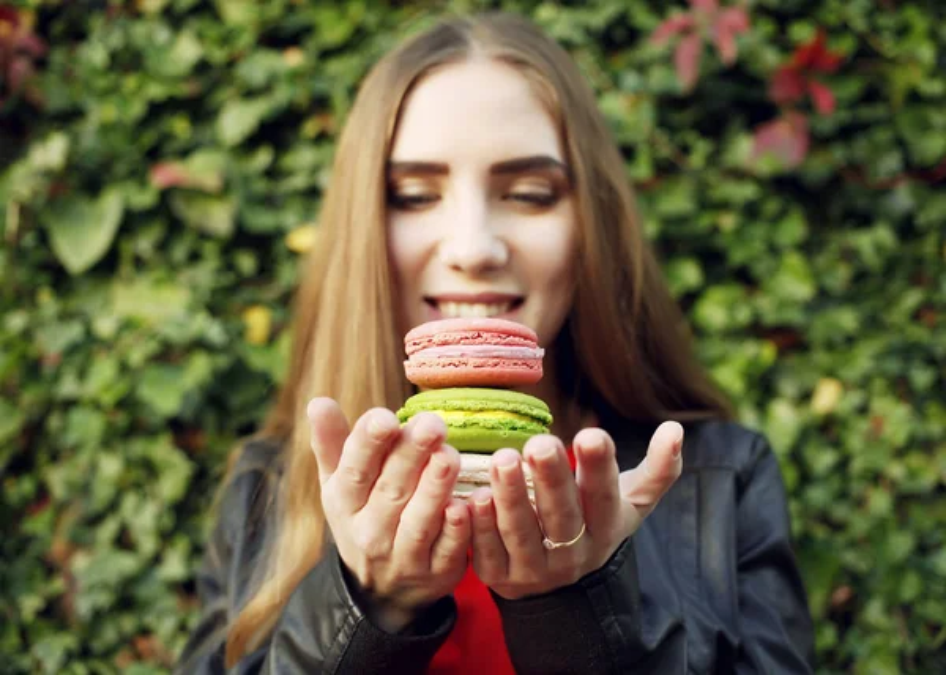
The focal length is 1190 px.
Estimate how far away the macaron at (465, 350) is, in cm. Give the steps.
Edge pixels: (406, 353), (543, 350)
True size ≈ 5.7 cm
Size in the image = √((543 - 406)² + (353 - 350)²) = 137 px
Depth = focal length × true size / size in the image = 1190 × 5.7 / 137 = 49.5 cm
